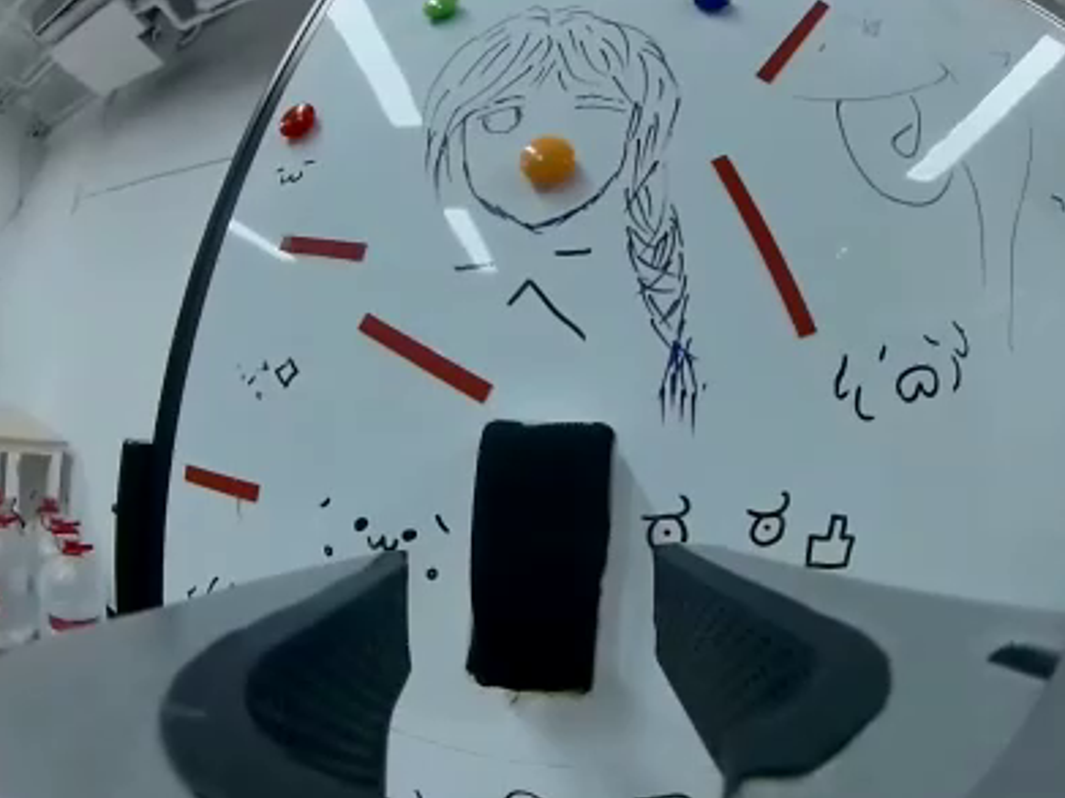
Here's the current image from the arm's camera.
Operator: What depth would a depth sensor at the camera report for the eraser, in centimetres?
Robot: around 14.6 cm
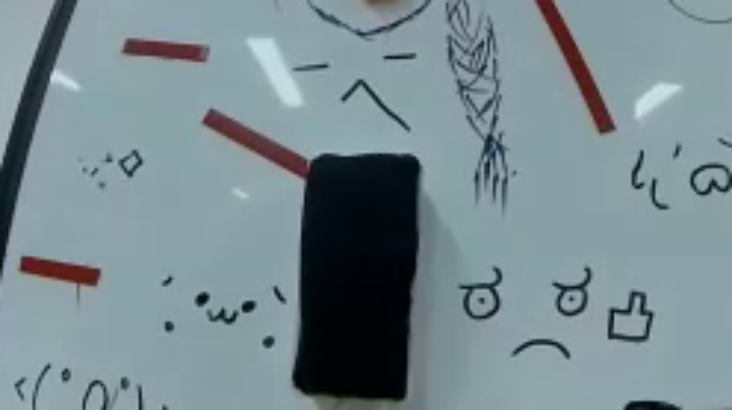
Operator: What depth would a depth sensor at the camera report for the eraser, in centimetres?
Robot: around 19.5 cm
